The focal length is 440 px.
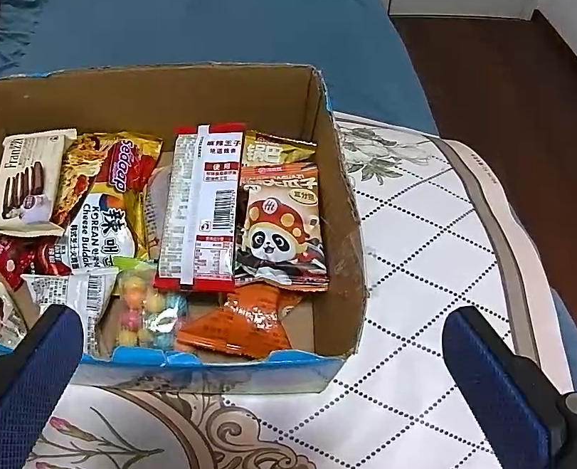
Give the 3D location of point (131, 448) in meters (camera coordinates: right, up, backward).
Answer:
(-0.120, -0.175, -0.305)

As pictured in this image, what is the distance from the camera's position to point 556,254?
1.256m

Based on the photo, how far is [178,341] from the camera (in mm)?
312

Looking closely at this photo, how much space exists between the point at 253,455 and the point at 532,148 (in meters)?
1.577

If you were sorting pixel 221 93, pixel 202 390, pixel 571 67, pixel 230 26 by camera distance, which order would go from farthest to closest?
pixel 571 67, pixel 230 26, pixel 221 93, pixel 202 390

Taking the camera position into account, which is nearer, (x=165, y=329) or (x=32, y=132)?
(x=165, y=329)

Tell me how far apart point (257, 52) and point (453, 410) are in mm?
925

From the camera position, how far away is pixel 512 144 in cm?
147.4

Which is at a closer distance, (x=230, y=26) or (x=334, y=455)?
(x=334, y=455)

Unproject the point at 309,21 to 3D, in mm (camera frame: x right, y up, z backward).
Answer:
(60, 560, -1066)

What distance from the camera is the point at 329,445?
319mm

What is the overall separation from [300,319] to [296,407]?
0.073 m

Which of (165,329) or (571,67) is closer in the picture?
(165,329)

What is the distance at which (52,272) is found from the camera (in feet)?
1.113

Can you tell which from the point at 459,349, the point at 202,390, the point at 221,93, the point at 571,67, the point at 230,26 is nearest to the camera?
the point at 459,349

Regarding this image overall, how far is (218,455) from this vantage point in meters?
0.310

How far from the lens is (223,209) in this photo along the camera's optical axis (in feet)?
1.070

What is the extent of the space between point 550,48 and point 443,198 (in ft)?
6.553

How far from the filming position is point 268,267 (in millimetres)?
323

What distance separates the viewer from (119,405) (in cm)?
31.7

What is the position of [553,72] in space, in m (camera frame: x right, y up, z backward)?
(1.270, 0.718, -1.692)

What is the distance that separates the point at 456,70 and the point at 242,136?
1.622 m

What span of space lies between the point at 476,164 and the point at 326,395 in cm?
32.4
